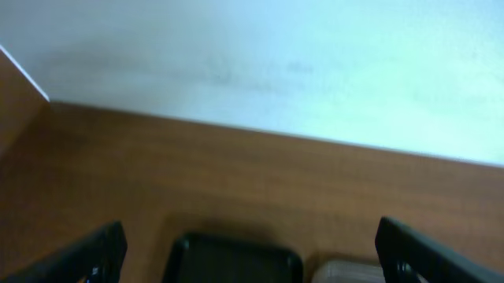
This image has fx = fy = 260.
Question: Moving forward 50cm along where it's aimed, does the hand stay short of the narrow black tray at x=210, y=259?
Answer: no

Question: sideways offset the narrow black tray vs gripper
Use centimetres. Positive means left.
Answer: +6.4

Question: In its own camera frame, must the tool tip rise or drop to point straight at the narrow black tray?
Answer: down

